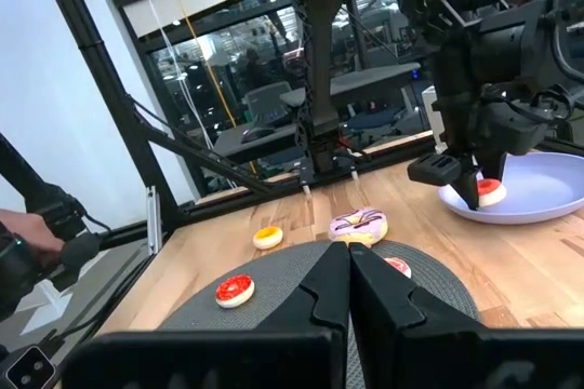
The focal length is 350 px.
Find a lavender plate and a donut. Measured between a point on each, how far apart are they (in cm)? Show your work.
Lavender plate: pixel (553, 182), depth ≈ 47.7 cm
Donut: pixel (358, 227), depth ≈ 47.2 cm
Gap across the image ≈ 27.4 cm
Depth gap = 47.7 - 47.2 = 0.5 cm
Distance = sqrt(gap across the image^2 + depth gap^2) = sqrt(27.4^2 + 0.5^2) = 27.4 cm
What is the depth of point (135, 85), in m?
3.226
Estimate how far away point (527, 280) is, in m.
0.333
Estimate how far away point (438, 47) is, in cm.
36.8
